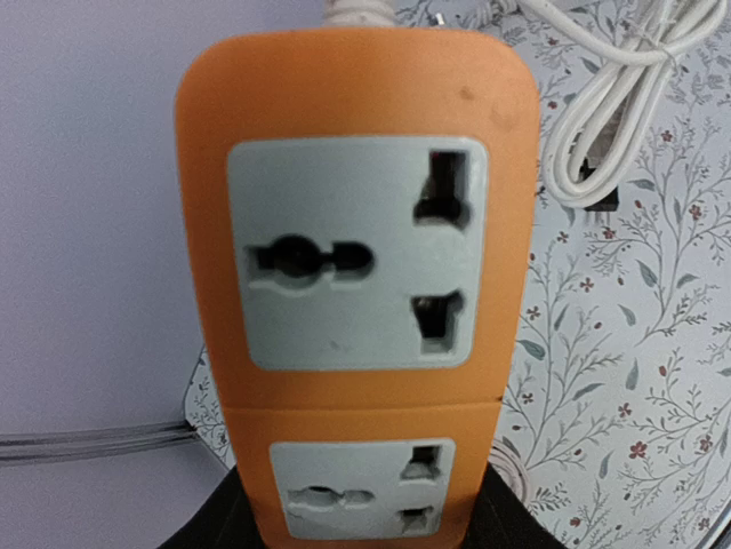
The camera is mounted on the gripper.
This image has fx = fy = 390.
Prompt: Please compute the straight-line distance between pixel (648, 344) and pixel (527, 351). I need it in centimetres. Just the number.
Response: 12.7

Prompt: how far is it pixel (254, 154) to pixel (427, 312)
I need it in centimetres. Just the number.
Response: 3.5

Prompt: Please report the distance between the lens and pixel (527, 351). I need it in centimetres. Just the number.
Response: 36.4

